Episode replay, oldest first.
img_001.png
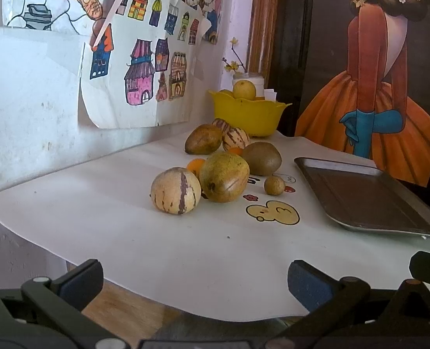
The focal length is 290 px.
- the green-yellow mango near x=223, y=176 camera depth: 29.3 centimeters.
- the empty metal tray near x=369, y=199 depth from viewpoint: 41.1 centimeters.
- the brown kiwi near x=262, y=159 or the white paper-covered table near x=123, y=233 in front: The white paper-covered table.
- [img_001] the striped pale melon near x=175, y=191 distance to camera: 26.0 centimeters.
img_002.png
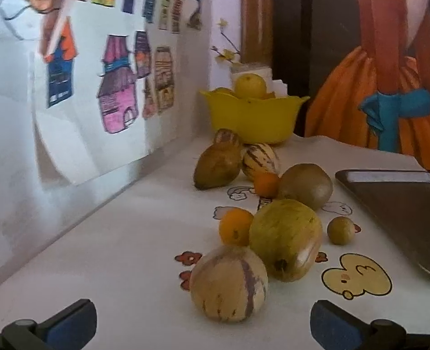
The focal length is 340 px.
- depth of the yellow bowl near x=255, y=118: 60.6 centimeters.
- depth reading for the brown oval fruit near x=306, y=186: 34.8 centimeters.
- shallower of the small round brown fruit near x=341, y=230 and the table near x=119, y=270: The table.
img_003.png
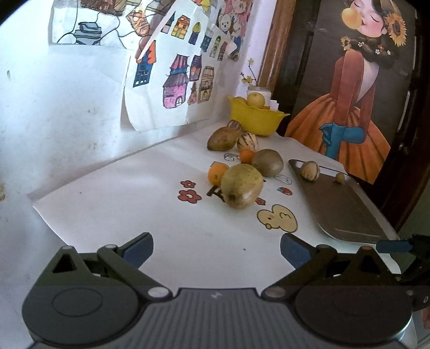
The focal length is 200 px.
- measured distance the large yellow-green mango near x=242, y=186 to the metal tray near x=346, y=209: 26.0 centimeters.
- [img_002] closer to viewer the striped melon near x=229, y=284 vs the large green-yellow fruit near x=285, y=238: The striped melon.
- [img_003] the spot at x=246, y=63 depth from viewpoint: 64.9 centimeters.
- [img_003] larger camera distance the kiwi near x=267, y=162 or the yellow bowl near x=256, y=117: The yellow bowl.
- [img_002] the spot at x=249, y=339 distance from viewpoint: 17.6 centimeters.
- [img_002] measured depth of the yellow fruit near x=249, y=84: 57.0 centimeters.
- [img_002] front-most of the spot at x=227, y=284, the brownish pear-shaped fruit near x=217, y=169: The spot at x=227, y=284.
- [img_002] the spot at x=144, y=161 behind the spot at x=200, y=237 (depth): 15.4 centimeters.
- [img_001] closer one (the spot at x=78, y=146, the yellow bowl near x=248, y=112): The spot at x=78, y=146.
